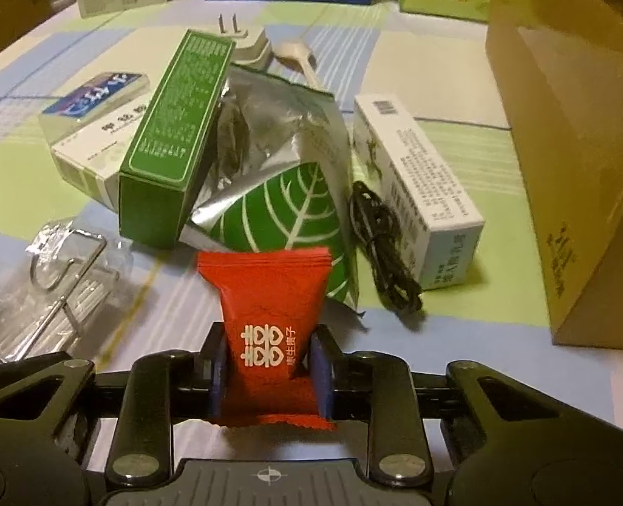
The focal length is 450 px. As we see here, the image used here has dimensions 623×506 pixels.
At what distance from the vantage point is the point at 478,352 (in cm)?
18.4

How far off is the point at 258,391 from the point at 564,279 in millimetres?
138

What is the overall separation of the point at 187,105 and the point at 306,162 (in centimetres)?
6.4

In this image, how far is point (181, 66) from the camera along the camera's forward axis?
21.6 centimetres

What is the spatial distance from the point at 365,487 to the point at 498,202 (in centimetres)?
22.7

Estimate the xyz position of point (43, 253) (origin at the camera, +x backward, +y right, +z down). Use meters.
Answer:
(-0.183, -0.122, 0.002)

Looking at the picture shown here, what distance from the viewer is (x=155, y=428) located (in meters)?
0.067

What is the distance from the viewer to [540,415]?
2.90 inches

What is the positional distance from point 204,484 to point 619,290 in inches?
6.52

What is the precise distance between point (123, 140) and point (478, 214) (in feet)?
0.688

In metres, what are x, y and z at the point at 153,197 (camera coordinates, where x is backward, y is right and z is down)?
(-0.187, -0.068, -0.024)

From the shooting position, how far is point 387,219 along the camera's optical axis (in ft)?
0.715

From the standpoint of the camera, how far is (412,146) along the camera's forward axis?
0.729 ft

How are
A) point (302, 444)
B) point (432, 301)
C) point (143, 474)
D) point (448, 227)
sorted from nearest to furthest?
point (143, 474), point (302, 444), point (448, 227), point (432, 301)

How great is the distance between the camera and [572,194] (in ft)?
0.576

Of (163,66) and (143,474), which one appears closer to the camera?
(143,474)

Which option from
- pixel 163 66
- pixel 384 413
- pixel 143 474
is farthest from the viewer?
pixel 163 66

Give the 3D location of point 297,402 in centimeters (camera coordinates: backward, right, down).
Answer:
(-13.0, -0.3, 4.5)

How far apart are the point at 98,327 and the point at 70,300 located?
2.6cm

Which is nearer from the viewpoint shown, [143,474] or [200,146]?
[143,474]

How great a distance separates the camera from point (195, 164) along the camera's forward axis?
0.637 ft

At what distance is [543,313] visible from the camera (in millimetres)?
195

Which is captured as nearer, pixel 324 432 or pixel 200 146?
pixel 324 432
